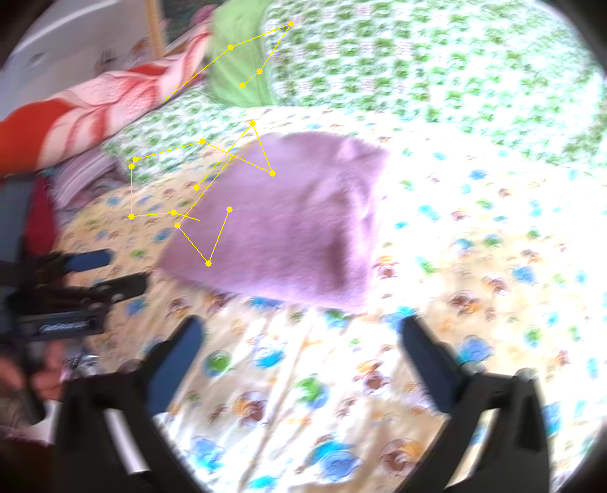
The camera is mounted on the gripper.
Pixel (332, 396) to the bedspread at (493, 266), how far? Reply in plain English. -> Around 226 mm, point to point.
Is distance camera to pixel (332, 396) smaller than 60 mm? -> no
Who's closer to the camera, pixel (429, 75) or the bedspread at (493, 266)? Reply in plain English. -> The bedspread at (493, 266) is closer to the camera.
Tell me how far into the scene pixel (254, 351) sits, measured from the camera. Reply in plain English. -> It's roughly 185 mm from the lens.
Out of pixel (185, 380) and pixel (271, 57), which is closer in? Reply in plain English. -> Should be pixel (185, 380).
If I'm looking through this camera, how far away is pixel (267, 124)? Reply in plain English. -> About 513 mm.
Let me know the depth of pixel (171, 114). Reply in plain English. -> About 480 mm from the camera.
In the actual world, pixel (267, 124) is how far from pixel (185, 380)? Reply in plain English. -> roughly 551 mm
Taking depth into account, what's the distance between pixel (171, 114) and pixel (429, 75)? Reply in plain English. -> They're about 630 mm apart.
